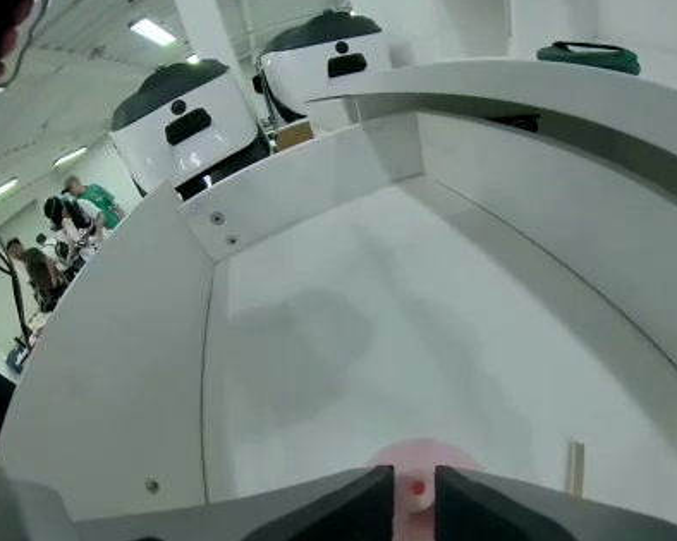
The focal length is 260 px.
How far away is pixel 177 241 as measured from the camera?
0.266 metres

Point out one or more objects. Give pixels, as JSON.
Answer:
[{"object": "drawer", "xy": [112, 378]}]

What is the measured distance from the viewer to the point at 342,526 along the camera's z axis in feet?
0.171

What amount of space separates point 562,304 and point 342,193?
0.263 metres

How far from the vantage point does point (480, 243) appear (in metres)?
0.196

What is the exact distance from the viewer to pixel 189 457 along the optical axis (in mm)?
131

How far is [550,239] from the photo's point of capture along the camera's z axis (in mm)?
156

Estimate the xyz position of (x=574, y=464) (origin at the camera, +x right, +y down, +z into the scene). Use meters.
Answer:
(0.102, 0.083, 0.061)

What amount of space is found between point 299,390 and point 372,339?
5.6cm

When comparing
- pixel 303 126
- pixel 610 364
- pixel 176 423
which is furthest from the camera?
pixel 303 126

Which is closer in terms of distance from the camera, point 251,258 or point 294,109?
point 251,258

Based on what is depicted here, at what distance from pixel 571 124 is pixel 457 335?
48.0 cm

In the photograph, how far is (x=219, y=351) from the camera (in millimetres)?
208

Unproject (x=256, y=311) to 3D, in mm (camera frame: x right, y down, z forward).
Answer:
(-71, 33, 226)

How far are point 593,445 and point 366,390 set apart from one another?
0.124 metres

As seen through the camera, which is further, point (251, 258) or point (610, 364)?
point (251, 258)

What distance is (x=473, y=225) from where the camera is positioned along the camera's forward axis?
8.49 inches

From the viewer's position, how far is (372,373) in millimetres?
141
